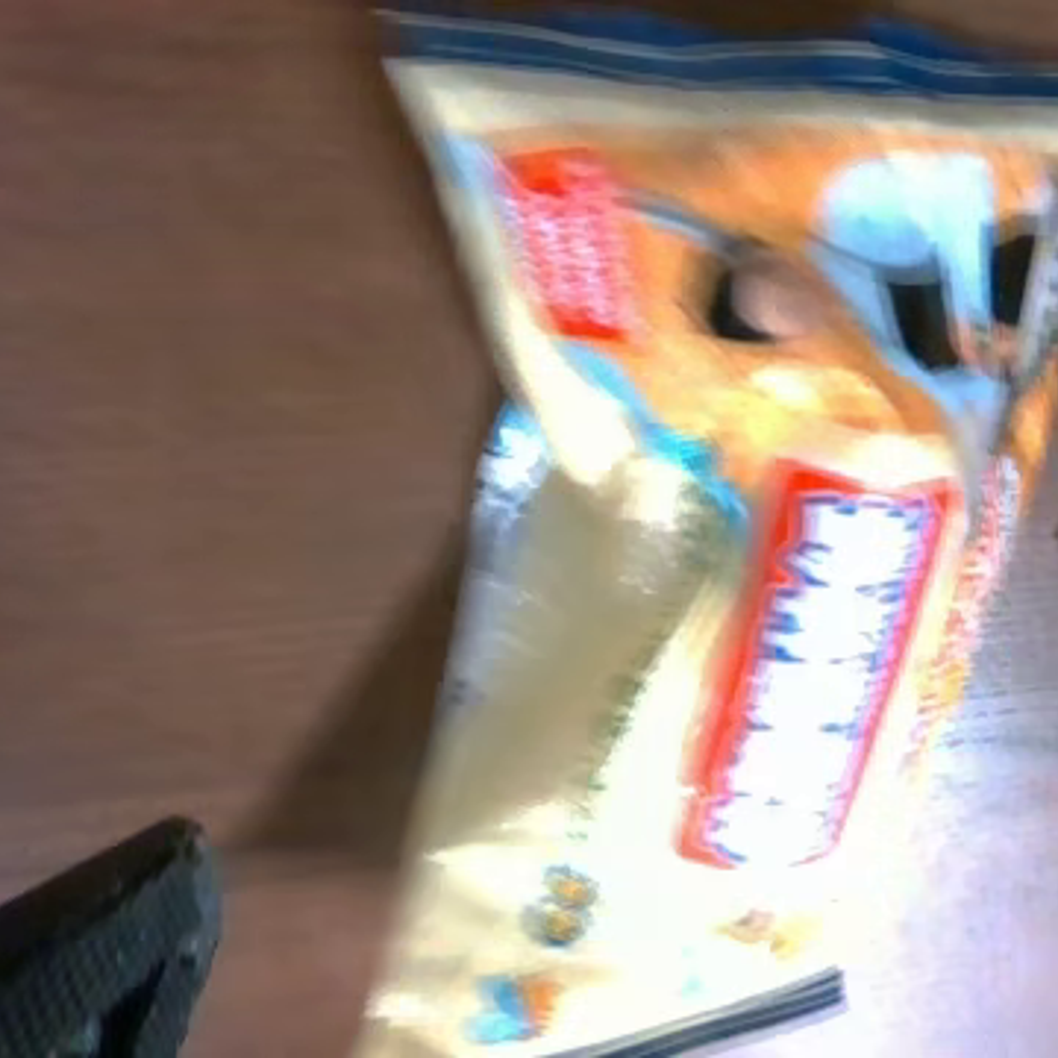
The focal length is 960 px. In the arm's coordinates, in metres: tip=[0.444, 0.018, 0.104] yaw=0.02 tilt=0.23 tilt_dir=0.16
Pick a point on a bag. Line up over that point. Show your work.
Bag: pixel (771, 218)
Going straight down, the gripper lands at: (557, 505)
Error right in the picture ~ 0.039 m
Error up in the picture ~ 0.054 m
Picture right, in the arm's axes = (cos(yaw), sin(yaw)) = (cos(0.02), sin(0.02)) = (1.000, 0.020)
Picture up, in the arm's axes = (-sin(yaw), cos(yaw)) = (-0.020, 1.000)
Move = error right * picture right + error up * picture up = 0.039 * (1.000, 0.020) + 0.054 * (-0.020, 1.000) = (0.038, 0.055) m
Target = tip + move = (0.444, 0.018) + (0.038, 0.055) = (0.482, 0.073) m
Distance to move = sqrt(0.038**2 + 0.055**2) = 0.067 m
Lined up to begin with (within 0.02 m)? 0.067 >= 0.02, so no
